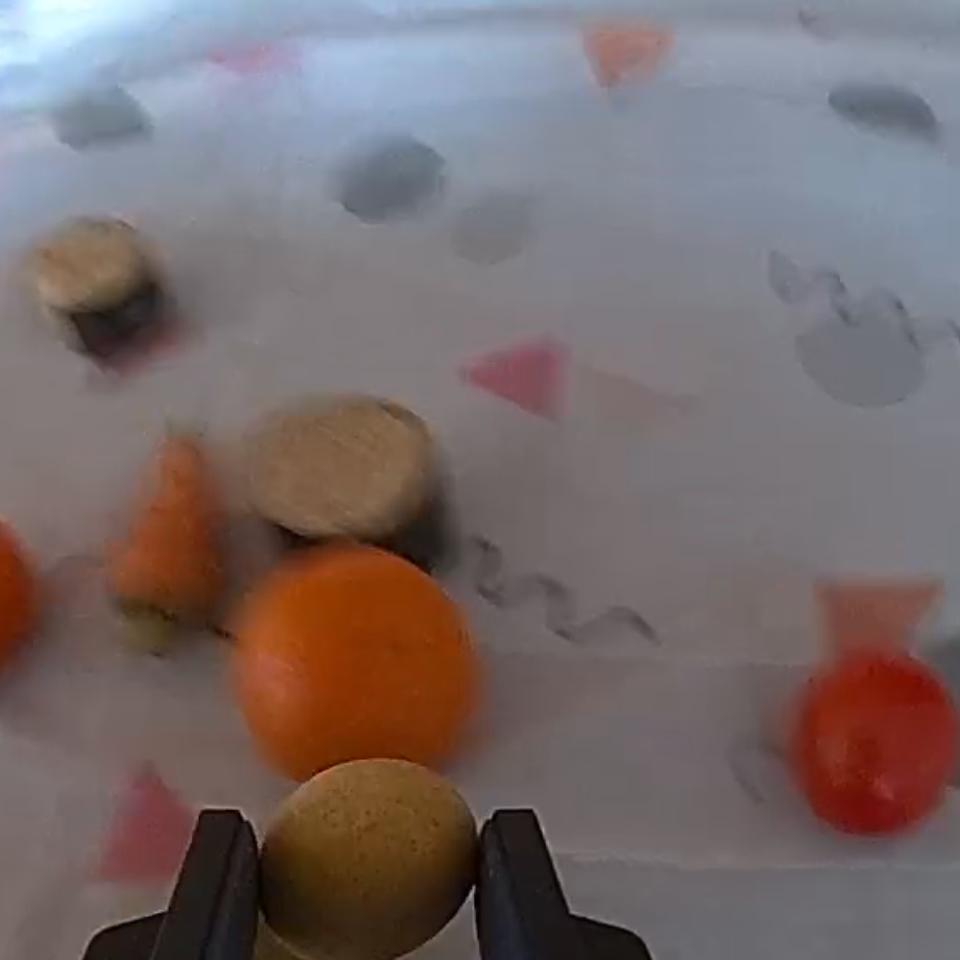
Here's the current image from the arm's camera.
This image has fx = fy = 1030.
direction to move the red tomato at (872, 723) to reach the yellowish fruit at (371, 850), left or right: left
Distance to the camera of the yellowish fruit at (371, 850), compared with the small carrot: closer.
Horizontal move in the image needed to bring the red tomato at (872, 723) to the small carrot: left.
The answer for where the yellowish fruit at (371, 850) is vertically in the image relative to the small carrot is down.
In image terms, the vertical direction the small carrot must move to reach the red tomato at (872, 723) is down.
